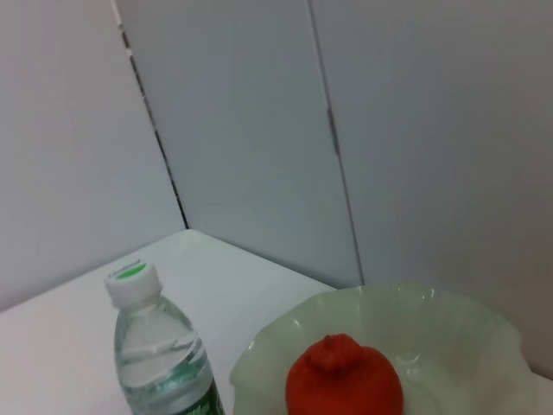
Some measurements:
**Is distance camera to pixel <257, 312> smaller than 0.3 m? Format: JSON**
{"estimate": false}

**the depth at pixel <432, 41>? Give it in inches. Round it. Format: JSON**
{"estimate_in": 14}

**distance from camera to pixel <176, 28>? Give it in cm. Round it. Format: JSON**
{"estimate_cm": 64}

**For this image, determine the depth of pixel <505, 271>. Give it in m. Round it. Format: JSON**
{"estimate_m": 0.40}

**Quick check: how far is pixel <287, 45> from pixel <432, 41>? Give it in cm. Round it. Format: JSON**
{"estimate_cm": 17}

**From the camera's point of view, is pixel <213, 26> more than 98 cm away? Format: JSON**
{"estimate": false}

